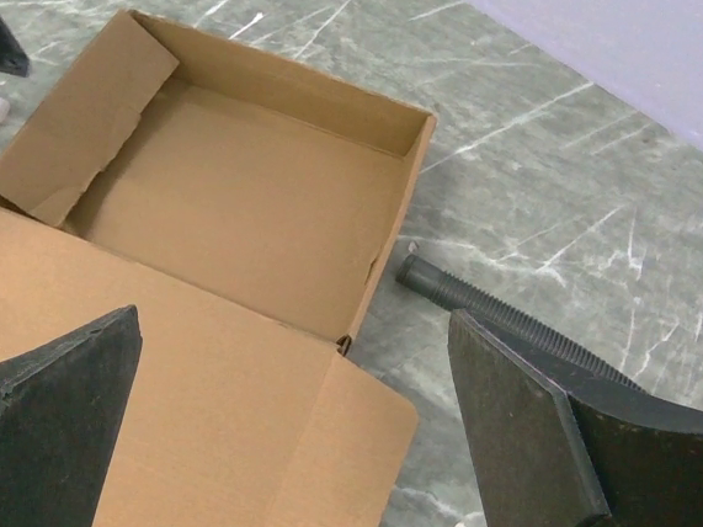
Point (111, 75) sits 396 mm from the camera.
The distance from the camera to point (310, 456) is 298 mm.
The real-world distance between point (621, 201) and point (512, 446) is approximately 408 mm.
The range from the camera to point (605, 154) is 474 mm.
